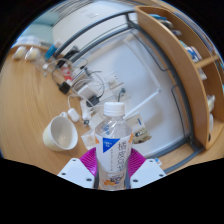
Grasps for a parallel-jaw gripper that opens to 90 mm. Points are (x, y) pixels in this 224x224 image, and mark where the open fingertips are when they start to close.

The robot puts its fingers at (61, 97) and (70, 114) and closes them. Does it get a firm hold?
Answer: No

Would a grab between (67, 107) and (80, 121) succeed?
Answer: Yes

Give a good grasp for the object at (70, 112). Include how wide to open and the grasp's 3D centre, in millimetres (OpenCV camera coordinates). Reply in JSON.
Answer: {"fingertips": [[68, 107], [78, 123]], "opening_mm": 86, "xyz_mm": [-169, 17, 353]}

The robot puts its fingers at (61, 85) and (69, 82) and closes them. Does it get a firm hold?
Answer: Yes

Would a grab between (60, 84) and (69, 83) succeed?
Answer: Yes

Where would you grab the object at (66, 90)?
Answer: [[62, 79], [69, 92]]

